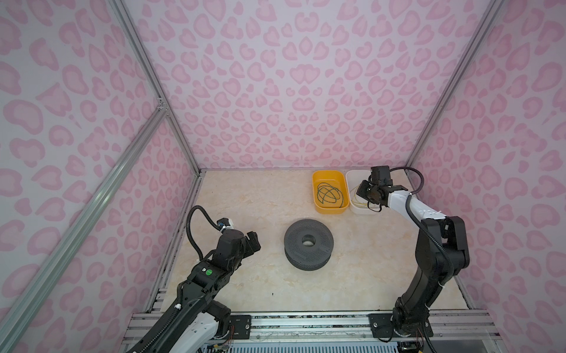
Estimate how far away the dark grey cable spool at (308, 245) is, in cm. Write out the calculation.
Actual size: about 20.1 cm
Endpoints: (283, 245), (333, 245)
Size in the image = 333 - 283 = 50 px
Focal length: about 220 px
Depth = focal length * actual size / size in the image = 220 * 20.1 / 50 = 88.4 cm
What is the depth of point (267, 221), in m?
1.02
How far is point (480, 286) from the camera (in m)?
0.81
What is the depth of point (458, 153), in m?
0.91
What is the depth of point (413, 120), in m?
1.04
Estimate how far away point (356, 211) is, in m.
1.03
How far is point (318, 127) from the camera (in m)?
1.07
